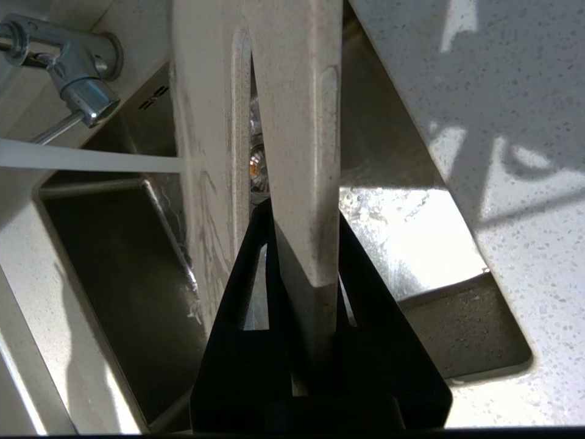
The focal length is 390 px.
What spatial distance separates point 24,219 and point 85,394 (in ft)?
1.06

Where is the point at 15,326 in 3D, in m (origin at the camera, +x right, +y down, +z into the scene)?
(-0.514, 0.199, 0.667)

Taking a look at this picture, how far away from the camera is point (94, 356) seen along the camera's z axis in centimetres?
61.0

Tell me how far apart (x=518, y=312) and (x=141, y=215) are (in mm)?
619

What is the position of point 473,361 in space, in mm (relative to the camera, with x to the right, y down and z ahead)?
(158, 125, 356)

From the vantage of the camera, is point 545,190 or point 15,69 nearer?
point 545,190

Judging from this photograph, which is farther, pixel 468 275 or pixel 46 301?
pixel 46 301

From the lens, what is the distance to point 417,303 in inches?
15.39

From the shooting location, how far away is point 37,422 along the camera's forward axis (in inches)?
24.59

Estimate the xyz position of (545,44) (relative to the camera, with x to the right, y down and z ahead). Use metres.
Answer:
(0.196, -0.136, 0.320)

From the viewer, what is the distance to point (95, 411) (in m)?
0.61

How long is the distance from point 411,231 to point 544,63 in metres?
0.17

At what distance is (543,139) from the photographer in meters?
0.32

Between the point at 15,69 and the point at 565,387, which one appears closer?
the point at 565,387

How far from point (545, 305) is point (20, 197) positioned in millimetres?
755

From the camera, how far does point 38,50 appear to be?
0.42 meters

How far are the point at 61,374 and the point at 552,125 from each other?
2.595ft

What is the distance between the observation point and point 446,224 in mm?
373

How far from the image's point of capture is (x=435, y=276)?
0.38 meters

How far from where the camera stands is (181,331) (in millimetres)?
685

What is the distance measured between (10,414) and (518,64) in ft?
2.80
